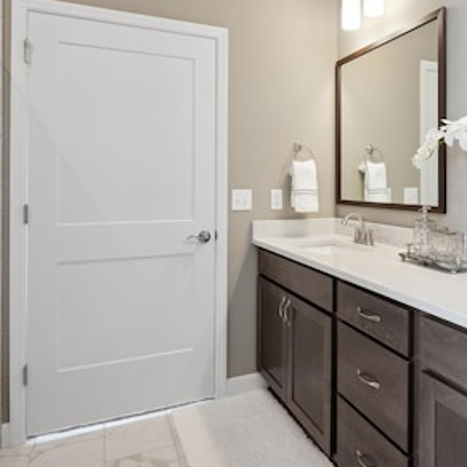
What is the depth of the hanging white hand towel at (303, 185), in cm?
250.4
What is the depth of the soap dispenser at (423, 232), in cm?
187.6
